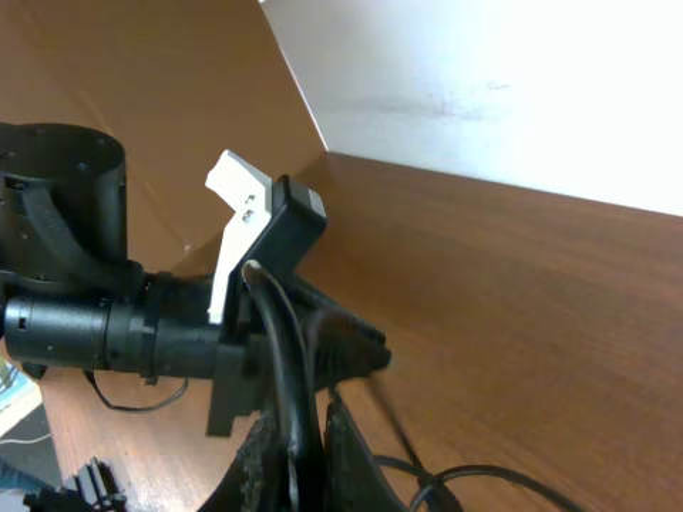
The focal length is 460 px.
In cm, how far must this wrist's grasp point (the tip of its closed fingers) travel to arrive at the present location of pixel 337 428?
1.8

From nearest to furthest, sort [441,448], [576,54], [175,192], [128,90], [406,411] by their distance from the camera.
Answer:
[441,448]
[406,411]
[576,54]
[128,90]
[175,192]

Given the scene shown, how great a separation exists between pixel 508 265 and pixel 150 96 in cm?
71.3

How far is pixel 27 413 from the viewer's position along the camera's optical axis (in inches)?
84.95

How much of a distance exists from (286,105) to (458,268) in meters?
0.597

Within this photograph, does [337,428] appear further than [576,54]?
No

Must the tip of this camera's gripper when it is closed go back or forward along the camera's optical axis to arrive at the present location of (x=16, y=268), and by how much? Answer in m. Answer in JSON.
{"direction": "forward", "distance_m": 0.104}

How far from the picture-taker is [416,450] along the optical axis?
19.54 inches

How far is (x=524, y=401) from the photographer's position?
0.496 metres

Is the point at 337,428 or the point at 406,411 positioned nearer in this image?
the point at 337,428

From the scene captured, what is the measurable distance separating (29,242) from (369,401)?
0.447 meters

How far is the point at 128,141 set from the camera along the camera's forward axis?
0.867 metres

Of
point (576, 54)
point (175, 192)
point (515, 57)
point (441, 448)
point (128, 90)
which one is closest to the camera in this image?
point (441, 448)

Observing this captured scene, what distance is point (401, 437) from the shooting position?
51.3 cm

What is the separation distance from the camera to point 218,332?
235mm

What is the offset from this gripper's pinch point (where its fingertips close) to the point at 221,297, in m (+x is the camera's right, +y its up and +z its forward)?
(-0.057, 0.013, 0.142)

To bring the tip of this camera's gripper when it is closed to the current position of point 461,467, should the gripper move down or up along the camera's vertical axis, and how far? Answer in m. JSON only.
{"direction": "down", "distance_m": 0.176}

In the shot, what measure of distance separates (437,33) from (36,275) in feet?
2.184

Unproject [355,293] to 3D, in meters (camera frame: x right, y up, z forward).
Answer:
(0.020, -0.058, 0.718)

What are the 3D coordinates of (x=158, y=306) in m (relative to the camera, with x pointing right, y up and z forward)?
(-0.095, -0.026, 0.234)

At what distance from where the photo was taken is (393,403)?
0.550m

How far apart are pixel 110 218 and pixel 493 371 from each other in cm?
45.8

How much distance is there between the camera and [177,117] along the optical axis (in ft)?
2.983

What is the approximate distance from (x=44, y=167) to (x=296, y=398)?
0.165 m

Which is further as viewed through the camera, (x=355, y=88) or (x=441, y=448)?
(x=355, y=88)

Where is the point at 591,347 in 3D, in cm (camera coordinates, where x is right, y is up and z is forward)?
(27.1, -10.0, 51.6)

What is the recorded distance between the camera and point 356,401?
569 mm
